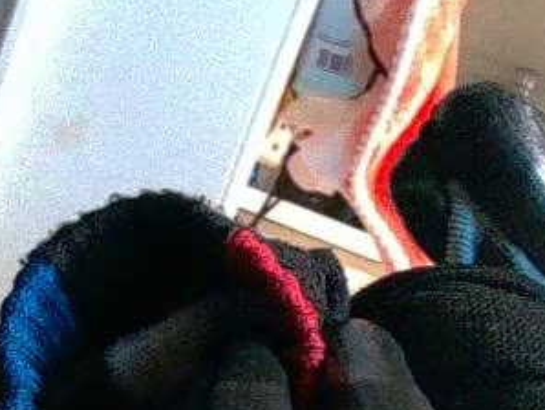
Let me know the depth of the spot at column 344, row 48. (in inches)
21.3
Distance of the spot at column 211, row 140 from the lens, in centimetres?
39.5
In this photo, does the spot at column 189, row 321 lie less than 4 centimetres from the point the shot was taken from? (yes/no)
no
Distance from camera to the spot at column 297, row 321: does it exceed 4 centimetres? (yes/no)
yes
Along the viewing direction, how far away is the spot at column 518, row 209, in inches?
4.8
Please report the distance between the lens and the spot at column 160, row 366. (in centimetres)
8.9
